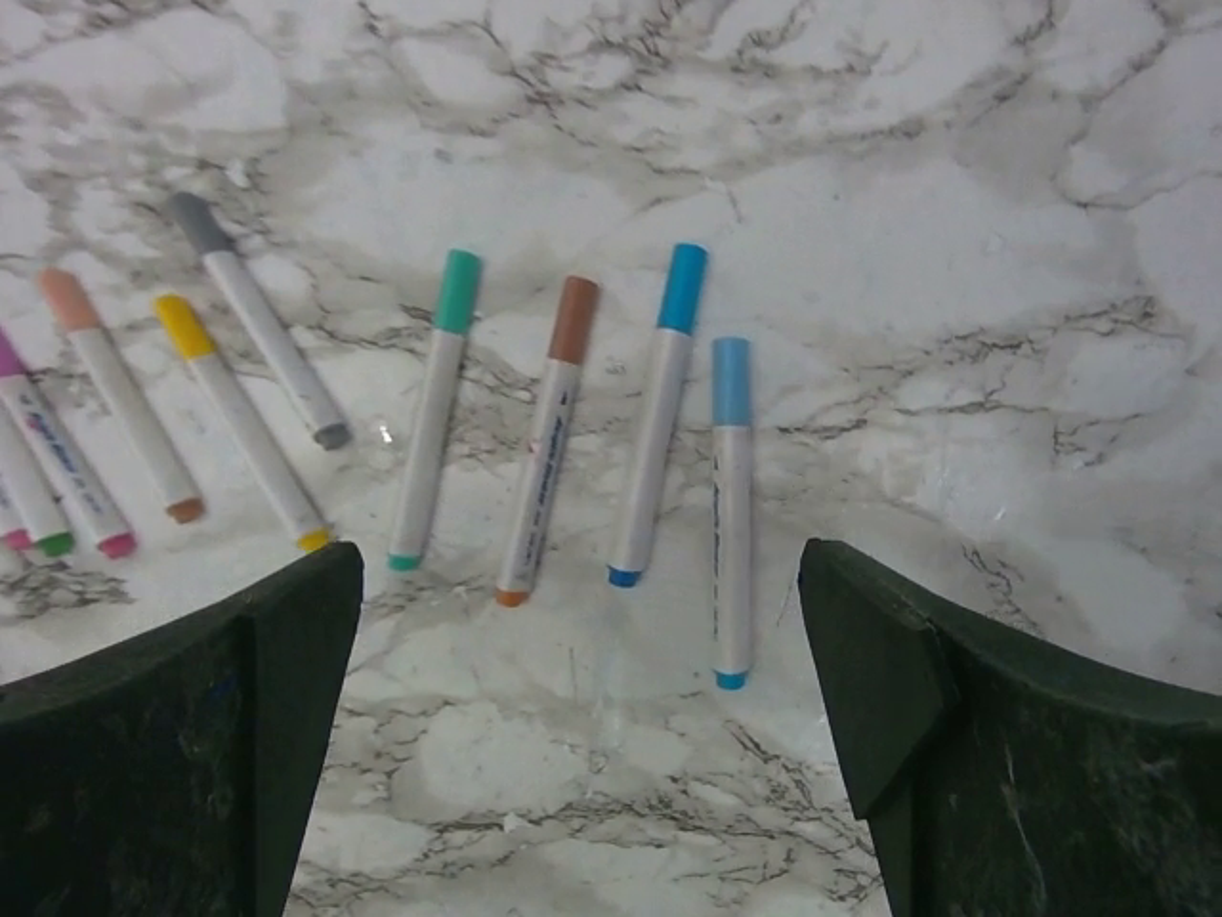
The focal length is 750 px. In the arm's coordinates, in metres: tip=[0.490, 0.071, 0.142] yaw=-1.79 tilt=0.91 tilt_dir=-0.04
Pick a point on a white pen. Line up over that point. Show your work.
White pen: pixel (312, 400)
Where the gripper would land: (665, 514)
Error right in the picture ≈ -0.136 m
Error up in the picture ≈ 0.045 m
Picture right, in the arm's axes = (cos(yaw), sin(yaw)) = (cos(-1.79), sin(-1.79)) = (-0.217, -0.976)
Picture up, in the arm's axes = (-sin(yaw), cos(yaw)) = (0.976, -0.217)
Move = error right × picture right + error up × picture up = -0.136 × (-0.217, -0.976) + 0.045 × (0.976, -0.217) = (0.073, 0.123) m
Target = tip + move = (0.490, 0.071) + (0.073, 0.123) = (0.563, 0.194) m
Length of the move = √(0.073² + 0.123²) = 0.143 m
Lined up already (within 0.02 m)? 0.143 ≥ 0.02, so no
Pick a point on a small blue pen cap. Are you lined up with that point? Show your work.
Small blue pen cap: pixel (690, 258)
Where the gripper would land: (665, 514)
Error right in the picture ≈ 0.011 m
Error up in the picture ≈ 0.089 m
Picture right, in the arm's axes = (cos(yaw), sin(yaw)) = (cos(-1.79), sin(-1.79)) = (-0.217, -0.976)
Picture up, in the arm's axes = (-sin(yaw), cos(yaw)) = (0.976, -0.217)
Move = error right × picture right + error up × picture up = 0.011 × (-0.217, -0.976) + 0.089 × (0.976, -0.217) = (0.084, -0.030) m
Target = tip + move = (0.490, 0.071) + (0.084, -0.030) = (0.574, 0.041) m
Length of the move = √(0.084² + (-0.030)²) = 0.089 m
Lined up (within 0.02 m)? 0.089 ≥ 0.02, so no
